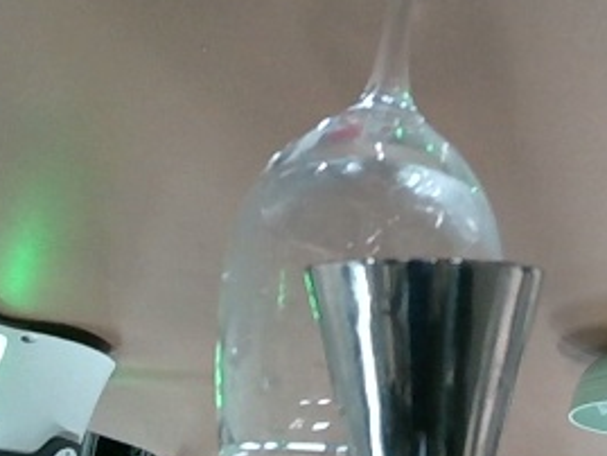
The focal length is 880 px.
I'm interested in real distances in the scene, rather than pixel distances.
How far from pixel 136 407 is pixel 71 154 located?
67.1cm

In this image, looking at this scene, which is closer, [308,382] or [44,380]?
[308,382]

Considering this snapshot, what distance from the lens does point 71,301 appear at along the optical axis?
0.776 m

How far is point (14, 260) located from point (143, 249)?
119mm

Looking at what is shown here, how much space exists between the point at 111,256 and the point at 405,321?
1.820 feet

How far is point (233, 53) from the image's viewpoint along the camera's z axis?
1.333 ft

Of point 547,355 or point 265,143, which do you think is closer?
point 265,143

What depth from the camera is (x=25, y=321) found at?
0.844 m

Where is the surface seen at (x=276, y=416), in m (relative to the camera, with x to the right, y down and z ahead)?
(-0.007, 0.050, 0.238)

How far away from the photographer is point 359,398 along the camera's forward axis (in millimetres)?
139

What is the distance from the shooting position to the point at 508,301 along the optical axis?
13.2 centimetres

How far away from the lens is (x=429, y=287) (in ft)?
0.426

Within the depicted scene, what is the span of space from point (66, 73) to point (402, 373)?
1.151 ft

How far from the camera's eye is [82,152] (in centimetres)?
52.0

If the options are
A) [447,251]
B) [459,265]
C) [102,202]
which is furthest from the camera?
[102,202]

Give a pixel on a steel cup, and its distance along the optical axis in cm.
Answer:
[420, 391], 13.3 cm

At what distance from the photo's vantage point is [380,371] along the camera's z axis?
0.135 meters

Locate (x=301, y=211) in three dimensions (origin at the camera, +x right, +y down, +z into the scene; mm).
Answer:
(0, -4, 236)
